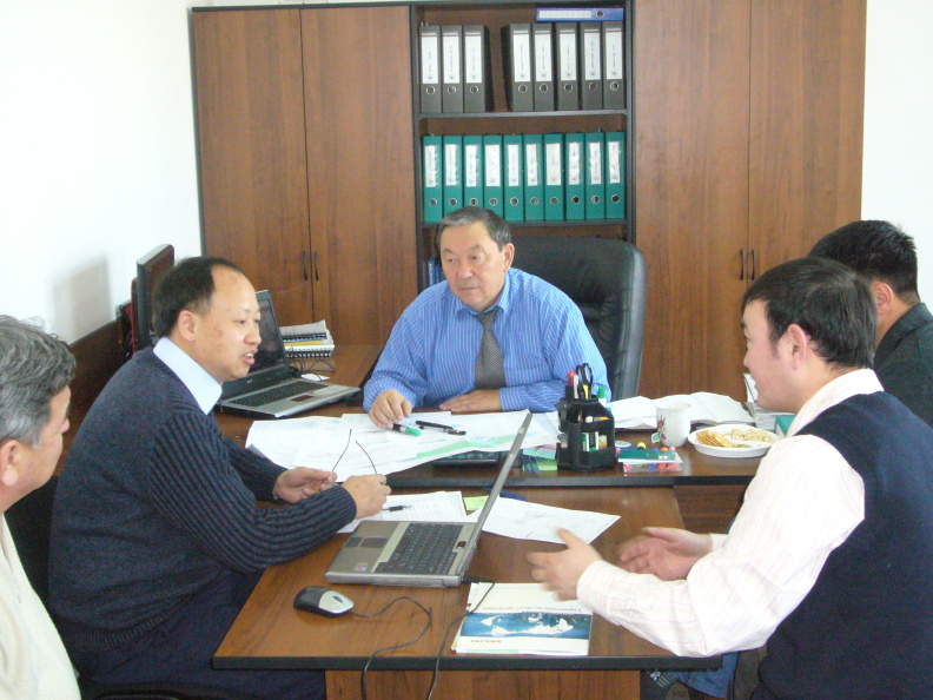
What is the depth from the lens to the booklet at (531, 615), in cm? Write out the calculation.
Opposite edges: (462, 621), (591, 624)
Physical size across the view ~ 21.8 cm
Size in the image = sqrt((591 - 462)**2 + (624 - 621)**2) = 129 px
Focal length ~ 1320 px
Depth = focal length * physical size / size in the image = 1320 * 21.8 / 129 = 223.1 cm
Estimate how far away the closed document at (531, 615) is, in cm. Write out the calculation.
Opposite edges: (462, 621), (591, 624)
Physical size across the view ~ 21.8 cm
Size in the image = sqrt((591 - 462)**2 + (624 - 621)**2) = 129 px
Depth = focal length * physical size / size in the image = 1320 * 21.8 / 129 = 223.1 cm
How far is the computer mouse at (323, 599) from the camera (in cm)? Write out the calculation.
Opposite edges: (296, 595), (352, 607)
Physical size across the view ~ 10.0 cm
Size in the image = sqrt((352 - 296)**2 + (607 - 595)**2) = 57 px
Depth = focal length * physical size / size in the image = 1320 * 10.0 / 57 = 231.6 cm
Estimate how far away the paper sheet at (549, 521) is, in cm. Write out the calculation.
Opposite edges: (490, 512), (604, 531)
Physical size across the view ~ 24.2 cm
Size in the image = sqrt((604 - 490)**2 + (531 - 512)**2) = 116 px
Depth = focal length * physical size / size in the image = 1320 * 24.2 / 116 = 275.4 cm
